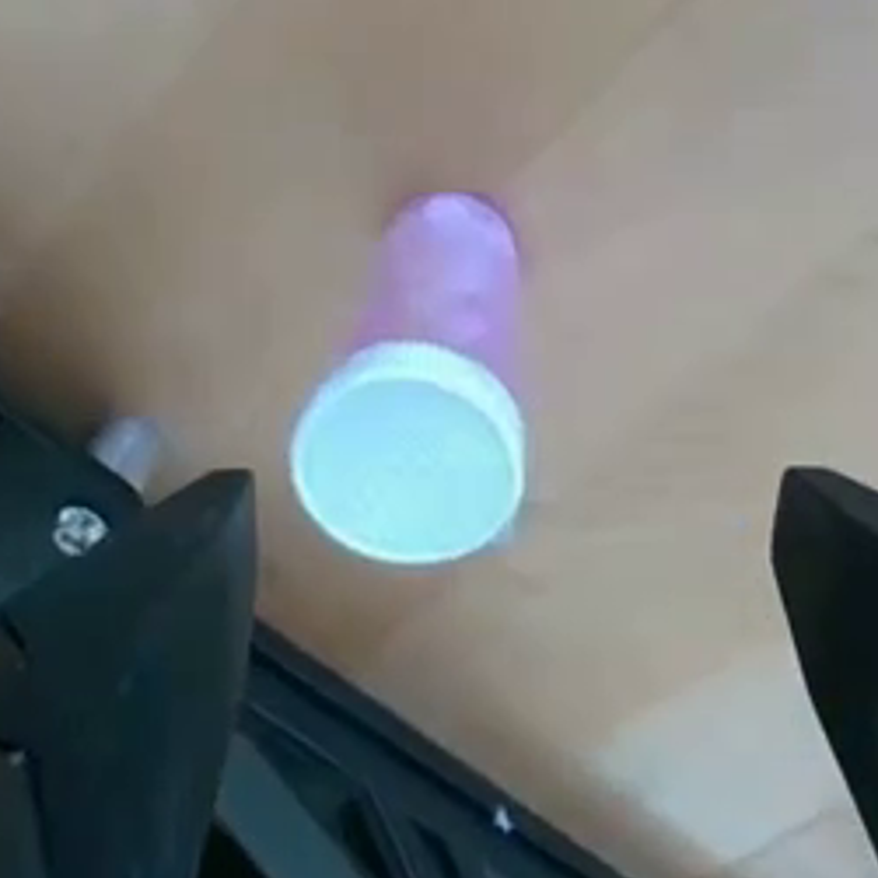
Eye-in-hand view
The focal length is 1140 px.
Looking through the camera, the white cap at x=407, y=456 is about 13.3 cm away.
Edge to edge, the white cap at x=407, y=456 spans 2.7 cm.
